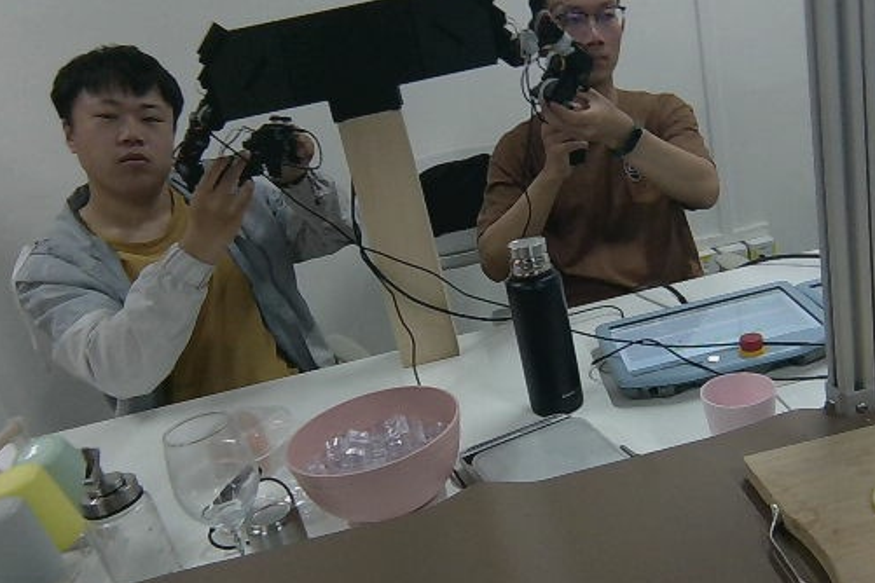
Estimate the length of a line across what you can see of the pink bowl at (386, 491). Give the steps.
Real span ≈ 17.0 cm
Opposite edges: (296, 476), (458, 436)
Span in the image = √((458 − 296)² + (476 − 436)²) = 167 px
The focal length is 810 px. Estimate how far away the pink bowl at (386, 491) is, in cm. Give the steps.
Distance = focal length × real span / span in the image = 810 × 17.0 / 167 = 82.5 cm
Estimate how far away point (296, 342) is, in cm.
155.7
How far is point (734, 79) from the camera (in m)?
2.561
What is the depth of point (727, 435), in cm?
71.4
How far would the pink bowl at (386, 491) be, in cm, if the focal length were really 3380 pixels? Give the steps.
Distance = focal length × real span / span in the image = 3380 × 17.0 / 167 = 344.1 cm
